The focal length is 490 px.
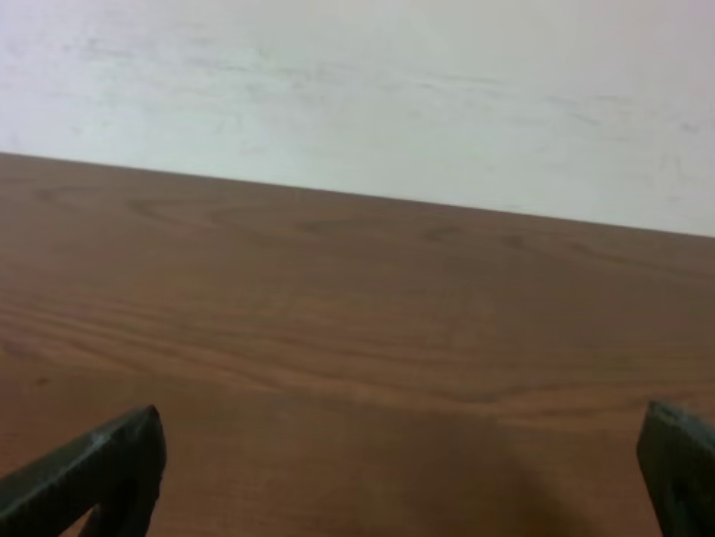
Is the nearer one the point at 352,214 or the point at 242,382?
the point at 242,382

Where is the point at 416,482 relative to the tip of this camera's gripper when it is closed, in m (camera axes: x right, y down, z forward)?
(0.026, 0.087, 0.179)

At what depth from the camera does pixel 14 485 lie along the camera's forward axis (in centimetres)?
6.8

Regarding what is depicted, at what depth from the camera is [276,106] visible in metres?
0.58

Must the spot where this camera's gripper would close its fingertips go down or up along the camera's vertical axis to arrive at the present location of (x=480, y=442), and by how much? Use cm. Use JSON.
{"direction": "down", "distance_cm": 7.5}

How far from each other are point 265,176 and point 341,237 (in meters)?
0.17

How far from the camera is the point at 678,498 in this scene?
0.08 m

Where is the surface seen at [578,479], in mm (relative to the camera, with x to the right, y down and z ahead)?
(131, 125, 276)

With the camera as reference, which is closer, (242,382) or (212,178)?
(242,382)

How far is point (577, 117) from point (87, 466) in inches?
22.66

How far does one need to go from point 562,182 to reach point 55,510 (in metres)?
0.59

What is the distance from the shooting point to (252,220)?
0.54m

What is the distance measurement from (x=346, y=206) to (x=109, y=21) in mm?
342

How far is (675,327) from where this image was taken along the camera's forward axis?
408 millimetres

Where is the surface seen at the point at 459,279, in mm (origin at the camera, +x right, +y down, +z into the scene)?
(99, 11, 460)

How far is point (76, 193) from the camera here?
0.58 m

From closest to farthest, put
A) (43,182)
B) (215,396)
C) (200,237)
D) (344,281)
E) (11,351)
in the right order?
(215,396)
(11,351)
(344,281)
(200,237)
(43,182)

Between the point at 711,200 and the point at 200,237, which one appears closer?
the point at 200,237

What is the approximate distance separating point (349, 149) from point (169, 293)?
282 millimetres

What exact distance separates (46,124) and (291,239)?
389mm

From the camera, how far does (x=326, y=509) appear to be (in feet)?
0.85

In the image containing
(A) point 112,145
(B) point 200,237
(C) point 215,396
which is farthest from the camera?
(A) point 112,145

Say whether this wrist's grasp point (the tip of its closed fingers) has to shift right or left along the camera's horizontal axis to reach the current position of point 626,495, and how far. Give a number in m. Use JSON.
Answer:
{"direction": "right", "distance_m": 0.149}

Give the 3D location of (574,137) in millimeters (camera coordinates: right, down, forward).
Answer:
(252, -152, 541)

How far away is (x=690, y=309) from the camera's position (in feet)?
1.42

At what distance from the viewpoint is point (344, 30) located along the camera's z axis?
1.741ft

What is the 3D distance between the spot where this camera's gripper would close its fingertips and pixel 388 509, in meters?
0.19
